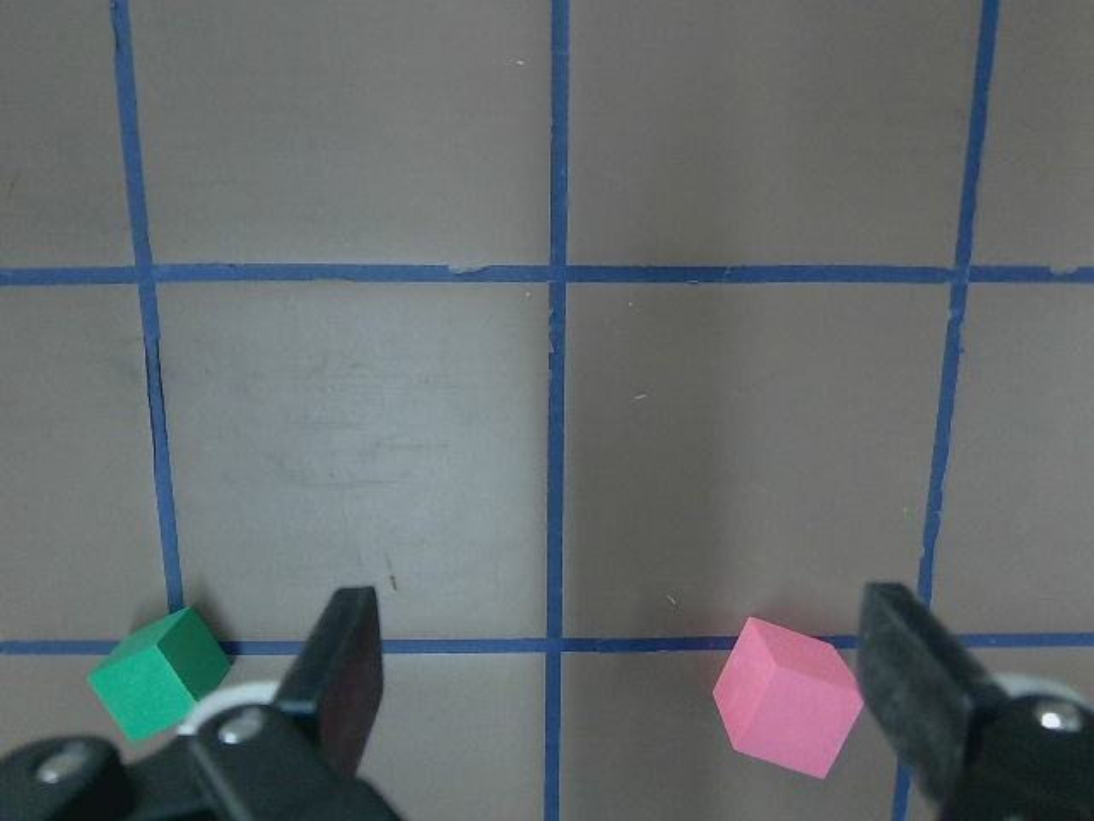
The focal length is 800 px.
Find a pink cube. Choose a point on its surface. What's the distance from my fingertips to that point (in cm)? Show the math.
Where the fingertips would meet: pixel (618, 602), depth: about 15.9 cm
Pink cube: pixel (788, 700), depth: about 45.6 cm
Forward = object depth - fingertip depth = 45.6 - 15.9 = 29.7 cm
Right of the fingertips: about 11.9 cm
Down from the fingertips: about 12.8 cm
Distance = sqrt(forward^2 + right^2 + down^2) = sqrt(29.7^2 + 11.9^2 + 12.8^2) = 34.5 cm
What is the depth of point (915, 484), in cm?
50.0
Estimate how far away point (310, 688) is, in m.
0.110
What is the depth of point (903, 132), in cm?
45.6
